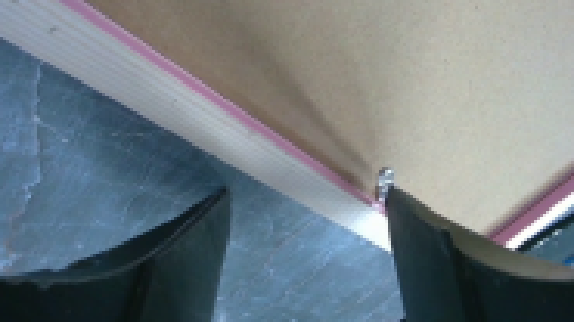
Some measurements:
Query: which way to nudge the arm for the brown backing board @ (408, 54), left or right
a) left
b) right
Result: b
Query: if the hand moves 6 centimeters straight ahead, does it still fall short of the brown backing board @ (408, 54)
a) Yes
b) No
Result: b
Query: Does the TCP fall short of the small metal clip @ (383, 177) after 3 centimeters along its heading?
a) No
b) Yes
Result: a
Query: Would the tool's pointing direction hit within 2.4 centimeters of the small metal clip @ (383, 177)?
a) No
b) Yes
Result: a
